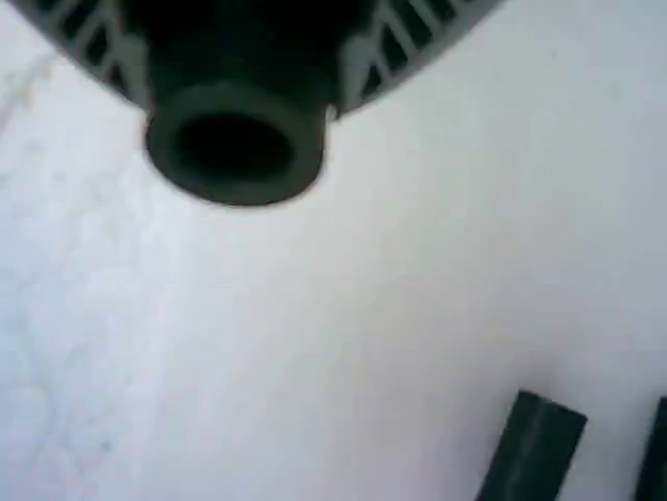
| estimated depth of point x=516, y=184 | 26 centimetres |
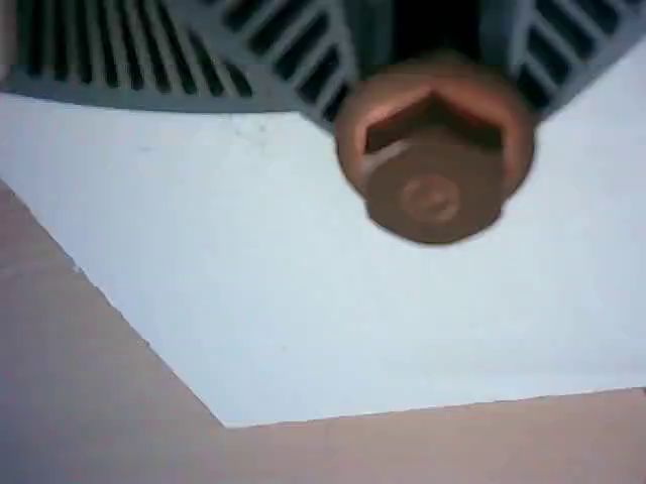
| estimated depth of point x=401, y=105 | 6 centimetres |
